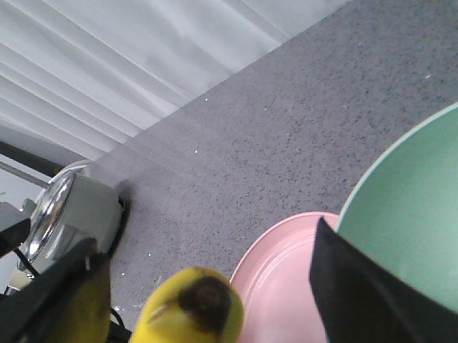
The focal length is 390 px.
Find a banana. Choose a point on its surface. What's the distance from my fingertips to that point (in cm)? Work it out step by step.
Where the fingertips would meet: pixel (209, 263), depth ≈ 11.7 cm
Banana: pixel (191, 317), depth ≈ 12.2 cm
Forward = object depth - fingertip depth = 12.2 - 11.7 = 0.5 cm
Right of the fingertips ≈ -0.5 cm
Down from the fingertips ≈ 1.8 cm
Total distance = √(forward² + right² + down²) = √(0.5² + (-0.5)² + 1.8²) = 1.9 cm
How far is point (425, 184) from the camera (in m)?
0.252
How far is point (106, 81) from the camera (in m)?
0.940
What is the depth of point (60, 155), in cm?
168.0
